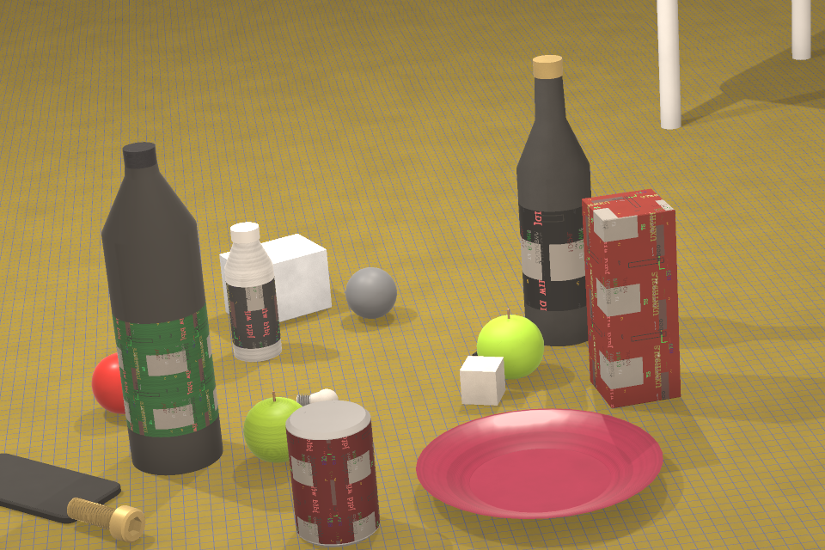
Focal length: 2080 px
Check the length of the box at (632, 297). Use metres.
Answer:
0.21
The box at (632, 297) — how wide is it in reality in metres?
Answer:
0.09
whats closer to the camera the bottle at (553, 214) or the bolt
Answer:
bolt
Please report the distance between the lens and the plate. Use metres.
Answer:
1.92
